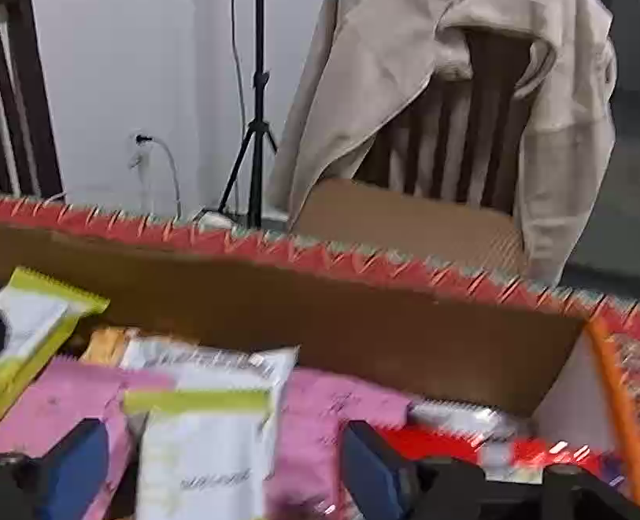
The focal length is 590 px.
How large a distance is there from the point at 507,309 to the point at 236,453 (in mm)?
130

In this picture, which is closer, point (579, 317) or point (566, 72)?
point (579, 317)

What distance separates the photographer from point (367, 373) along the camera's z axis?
271 millimetres

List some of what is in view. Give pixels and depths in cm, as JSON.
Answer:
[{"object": "pink packets", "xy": [68, 403], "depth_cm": 21.5}]

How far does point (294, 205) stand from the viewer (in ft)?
3.576

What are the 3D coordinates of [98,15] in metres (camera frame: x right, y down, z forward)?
(-0.466, -0.546, 1.135)

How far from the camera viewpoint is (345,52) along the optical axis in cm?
94.7

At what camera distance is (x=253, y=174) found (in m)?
1.577

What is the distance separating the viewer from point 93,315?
0.287 m

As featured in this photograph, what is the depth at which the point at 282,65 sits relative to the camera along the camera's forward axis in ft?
5.128

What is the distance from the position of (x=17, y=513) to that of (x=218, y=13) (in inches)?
67.73

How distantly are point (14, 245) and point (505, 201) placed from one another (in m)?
0.889

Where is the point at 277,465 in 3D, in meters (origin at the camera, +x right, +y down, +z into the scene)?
(-0.015, 0.078, 0.213)

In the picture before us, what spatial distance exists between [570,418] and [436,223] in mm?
749

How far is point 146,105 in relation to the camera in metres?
1.438

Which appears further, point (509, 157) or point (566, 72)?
point (509, 157)

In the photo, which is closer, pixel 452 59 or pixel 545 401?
pixel 545 401

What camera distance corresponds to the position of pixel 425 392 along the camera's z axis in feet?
0.883
